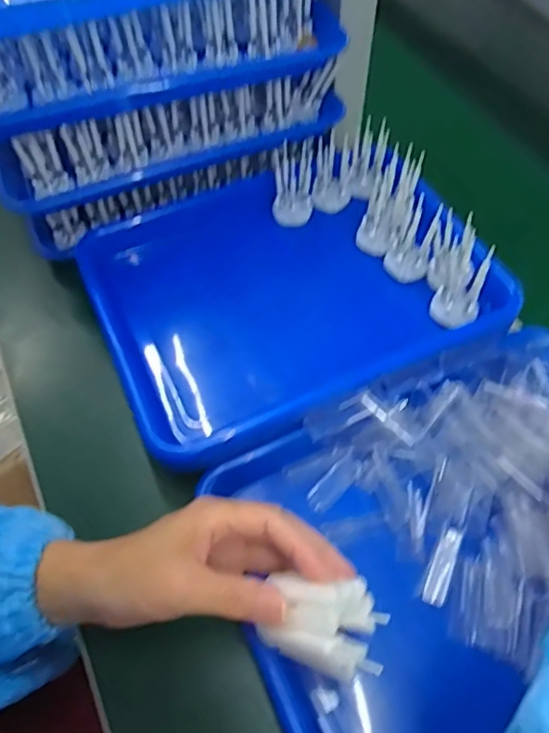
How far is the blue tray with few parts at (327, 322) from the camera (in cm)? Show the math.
Opposite edges: (132, 412), (510, 271)
Actual span ≈ 36.6 cm
Span in the image = √((510 - 132)² + (412 - 271)²) = 403 px
Focal length ≈ 550 px
Distance = focal length · actual span / span in the image = 550 · 36.6 / 403 = 50.0 cm
